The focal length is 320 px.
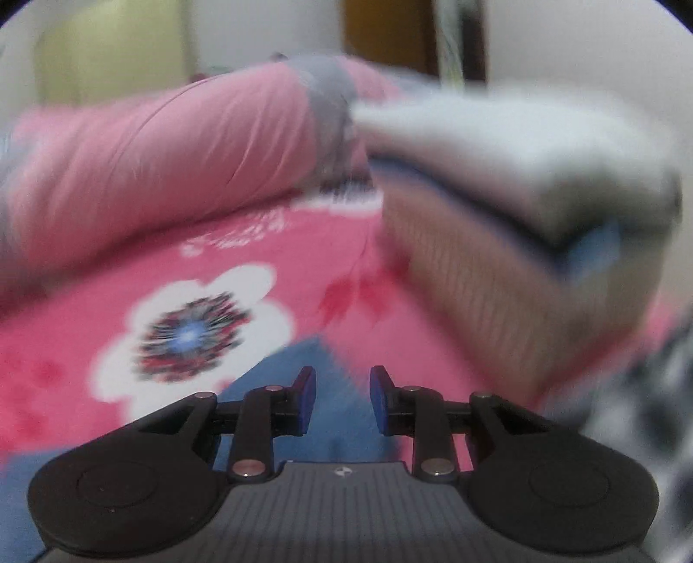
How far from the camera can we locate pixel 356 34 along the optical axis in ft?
4.92

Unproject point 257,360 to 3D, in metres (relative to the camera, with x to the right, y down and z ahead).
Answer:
(-0.079, 0.057, 0.282)

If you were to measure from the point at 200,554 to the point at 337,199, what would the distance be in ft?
1.81

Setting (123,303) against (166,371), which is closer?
(166,371)

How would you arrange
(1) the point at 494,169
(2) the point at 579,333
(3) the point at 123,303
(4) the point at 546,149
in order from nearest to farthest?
(4) the point at 546,149 → (1) the point at 494,169 → (2) the point at 579,333 → (3) the point at 123,303

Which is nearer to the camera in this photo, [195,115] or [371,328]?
[371,328]

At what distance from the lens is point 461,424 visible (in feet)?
0.28

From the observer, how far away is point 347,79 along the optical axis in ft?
1.68

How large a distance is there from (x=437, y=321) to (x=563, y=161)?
0.717 feet

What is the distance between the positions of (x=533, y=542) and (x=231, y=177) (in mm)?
534

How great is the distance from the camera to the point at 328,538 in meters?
0.04

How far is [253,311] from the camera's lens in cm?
33.5

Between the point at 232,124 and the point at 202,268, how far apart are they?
0.23 m

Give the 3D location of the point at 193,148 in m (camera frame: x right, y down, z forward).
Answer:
(-0.223, -0.221, 0.405)

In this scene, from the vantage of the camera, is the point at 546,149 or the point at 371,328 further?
the point at 371,328

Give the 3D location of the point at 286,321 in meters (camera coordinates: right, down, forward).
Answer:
(-0.058, 0.023, 0.320)

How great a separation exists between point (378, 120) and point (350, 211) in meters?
0.26

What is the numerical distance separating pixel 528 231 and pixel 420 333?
0.17 m

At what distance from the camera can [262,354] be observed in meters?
0.29

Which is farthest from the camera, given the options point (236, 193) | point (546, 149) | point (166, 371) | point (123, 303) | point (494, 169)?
point (236, 193)

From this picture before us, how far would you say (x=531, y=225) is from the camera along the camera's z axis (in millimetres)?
141

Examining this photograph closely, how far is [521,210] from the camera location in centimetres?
14.0

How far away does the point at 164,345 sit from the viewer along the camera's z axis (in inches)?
11.82
